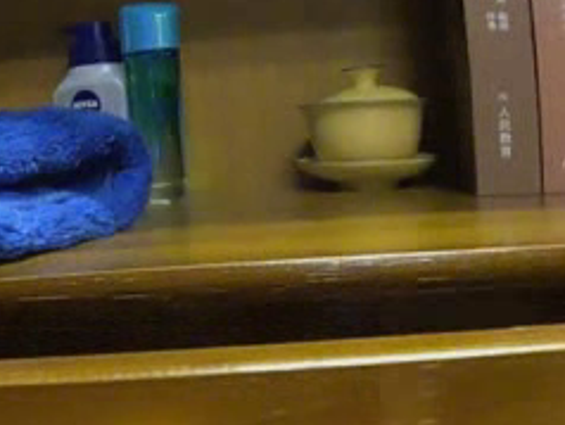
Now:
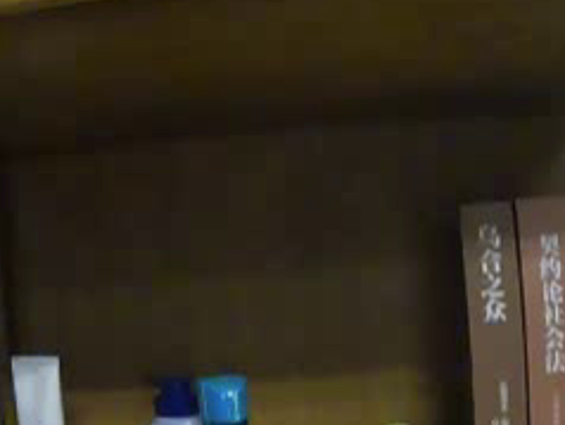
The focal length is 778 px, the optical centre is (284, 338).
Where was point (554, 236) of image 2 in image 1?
out of view
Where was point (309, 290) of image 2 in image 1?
out of view
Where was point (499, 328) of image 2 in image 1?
out of view
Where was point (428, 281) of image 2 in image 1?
out of view
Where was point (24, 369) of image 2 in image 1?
out of view
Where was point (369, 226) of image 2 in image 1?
out of view
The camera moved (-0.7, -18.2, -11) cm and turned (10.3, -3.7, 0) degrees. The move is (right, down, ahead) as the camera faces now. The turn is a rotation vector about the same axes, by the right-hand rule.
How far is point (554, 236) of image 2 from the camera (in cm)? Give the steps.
Same point in image 1: out of view, so can't triangulate
Estimated depth ≈ 47.8 cm
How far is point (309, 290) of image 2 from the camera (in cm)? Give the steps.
Same point in image 1: out of view, so can't triangulate
Estimated depth ≈ 65.5 cm
